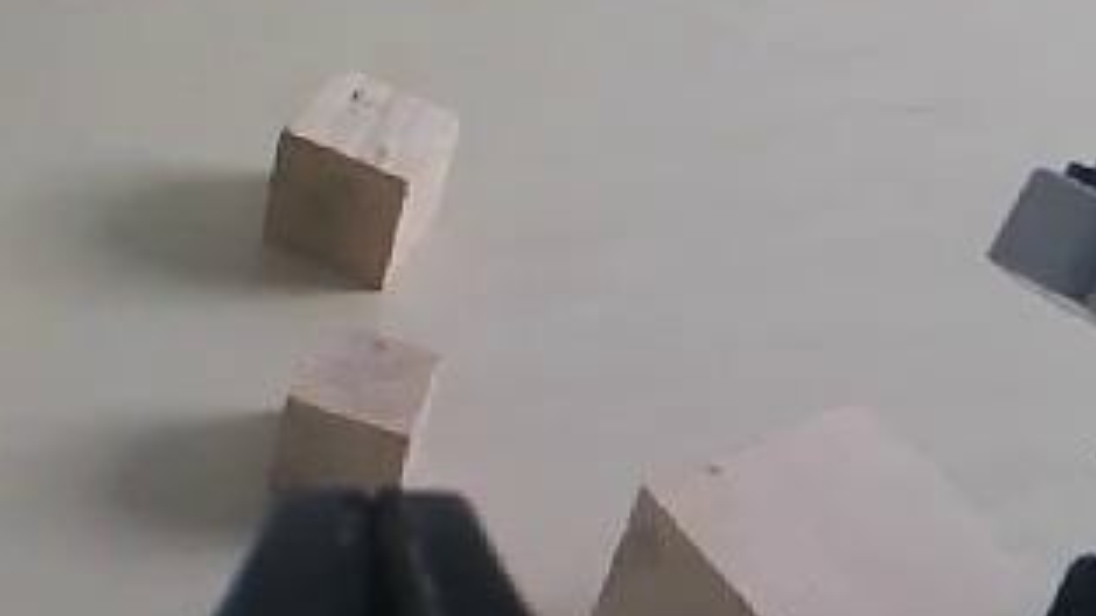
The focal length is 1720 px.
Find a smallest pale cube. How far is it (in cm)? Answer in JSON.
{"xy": [355, 411], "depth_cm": 49.2}
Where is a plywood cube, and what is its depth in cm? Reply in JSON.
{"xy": [362, 166], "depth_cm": 57.7}
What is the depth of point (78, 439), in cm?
51.8
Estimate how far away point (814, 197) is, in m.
0.69
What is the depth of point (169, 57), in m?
0.69
